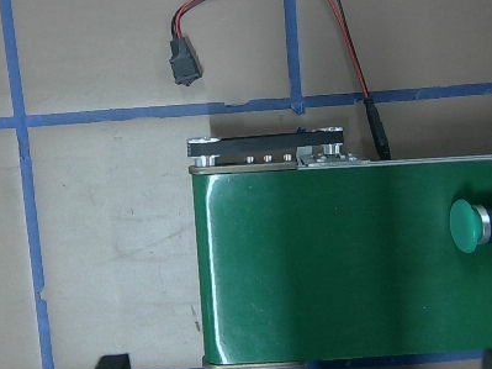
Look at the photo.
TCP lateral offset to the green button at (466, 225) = 0.14 m right.
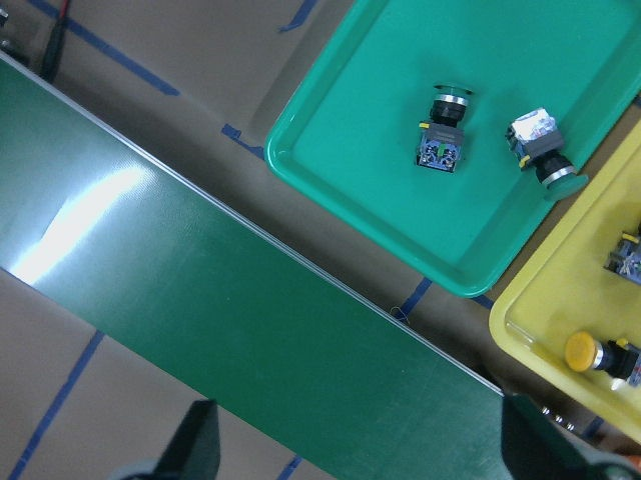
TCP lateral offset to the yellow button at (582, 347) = 0.24 m right.
